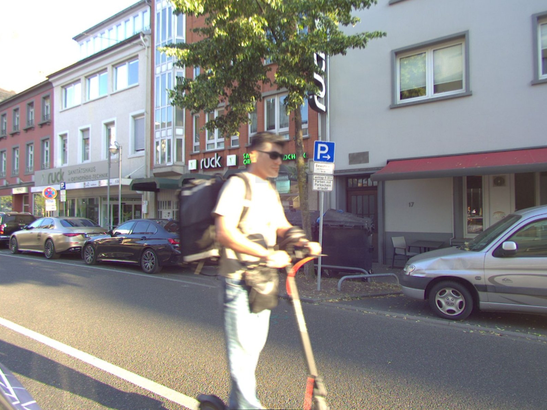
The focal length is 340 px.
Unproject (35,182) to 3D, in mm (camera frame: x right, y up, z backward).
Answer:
(-13929, 1261, -19920)

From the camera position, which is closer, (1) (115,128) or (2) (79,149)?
(1) (115,128)

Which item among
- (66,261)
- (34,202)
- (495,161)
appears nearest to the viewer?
(495,161)

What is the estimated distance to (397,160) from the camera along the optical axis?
9.78m

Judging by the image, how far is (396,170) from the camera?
8622 millimetres

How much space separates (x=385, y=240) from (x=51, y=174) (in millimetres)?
18090

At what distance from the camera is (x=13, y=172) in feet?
81.5

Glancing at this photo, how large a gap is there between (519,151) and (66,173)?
1947 cm

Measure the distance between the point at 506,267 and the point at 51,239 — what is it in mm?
12943

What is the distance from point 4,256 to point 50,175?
707cm

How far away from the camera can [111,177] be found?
51.7ft

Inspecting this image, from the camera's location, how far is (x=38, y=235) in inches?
487

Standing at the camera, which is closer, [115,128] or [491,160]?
[491,160]

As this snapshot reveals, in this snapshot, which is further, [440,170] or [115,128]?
[115,128]

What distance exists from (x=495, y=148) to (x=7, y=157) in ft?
101

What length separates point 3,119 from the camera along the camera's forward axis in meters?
26.4

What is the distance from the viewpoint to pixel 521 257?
4603mm

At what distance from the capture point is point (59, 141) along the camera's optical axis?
2113 centimetres

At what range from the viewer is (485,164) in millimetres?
7243

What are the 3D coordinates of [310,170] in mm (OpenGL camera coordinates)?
(753, 674, -6810)

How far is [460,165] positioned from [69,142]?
68.4ft

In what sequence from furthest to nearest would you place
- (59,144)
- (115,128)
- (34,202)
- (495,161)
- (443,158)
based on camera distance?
(34,202), (59,144), (115,128), (443,158), (495,161)

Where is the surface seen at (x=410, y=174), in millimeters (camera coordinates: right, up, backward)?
(3182, 689, -7943)
